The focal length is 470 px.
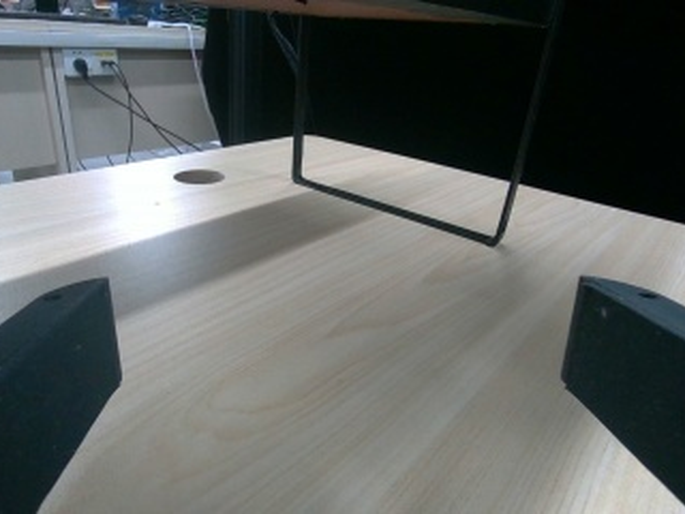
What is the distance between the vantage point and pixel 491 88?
1001 mm

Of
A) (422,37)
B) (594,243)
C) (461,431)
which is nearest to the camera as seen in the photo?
(461,431)

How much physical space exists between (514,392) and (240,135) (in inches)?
54.08

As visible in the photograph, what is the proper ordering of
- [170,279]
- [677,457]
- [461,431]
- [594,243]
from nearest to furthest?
[677,457], [461,431], [170,279], [594,243]

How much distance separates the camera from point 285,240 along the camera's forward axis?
0.340m

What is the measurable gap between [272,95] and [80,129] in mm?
631

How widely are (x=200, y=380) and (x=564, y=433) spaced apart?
0.152 meters

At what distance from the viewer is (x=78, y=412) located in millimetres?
73

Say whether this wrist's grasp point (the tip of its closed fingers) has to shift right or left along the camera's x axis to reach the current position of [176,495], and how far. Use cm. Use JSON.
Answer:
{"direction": "left", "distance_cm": 5.4}

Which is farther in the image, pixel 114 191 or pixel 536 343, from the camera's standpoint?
pixel 114 191

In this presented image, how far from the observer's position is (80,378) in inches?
2.89

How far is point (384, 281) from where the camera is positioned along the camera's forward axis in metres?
0.298

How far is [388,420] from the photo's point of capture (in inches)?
7.47

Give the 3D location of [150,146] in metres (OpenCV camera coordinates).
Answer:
(-0.687, -0.395, 1.609)

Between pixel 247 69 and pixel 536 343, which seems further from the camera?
pixel 247 69

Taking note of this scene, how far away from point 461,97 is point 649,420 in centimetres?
105.3

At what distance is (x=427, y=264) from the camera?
1.069 feet

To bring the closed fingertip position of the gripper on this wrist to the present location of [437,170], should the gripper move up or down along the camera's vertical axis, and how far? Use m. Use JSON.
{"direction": "up", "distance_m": 0.110}

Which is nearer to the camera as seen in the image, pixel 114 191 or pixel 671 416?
pixel 671 416

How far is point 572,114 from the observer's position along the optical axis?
94.9 cm

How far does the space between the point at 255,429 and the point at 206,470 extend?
0.025 meters

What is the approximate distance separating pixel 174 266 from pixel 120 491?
0.531 feet

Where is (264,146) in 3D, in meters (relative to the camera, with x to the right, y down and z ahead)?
(-0.102, -0.142, 0.595)

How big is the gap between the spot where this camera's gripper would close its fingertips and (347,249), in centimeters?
22.2

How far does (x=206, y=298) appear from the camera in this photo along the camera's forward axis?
25.7 centimetres

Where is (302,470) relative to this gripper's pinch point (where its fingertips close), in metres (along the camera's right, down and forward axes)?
(-0.014, 0.068, 0.049)

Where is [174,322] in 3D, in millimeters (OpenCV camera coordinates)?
(-87, 34, 234)
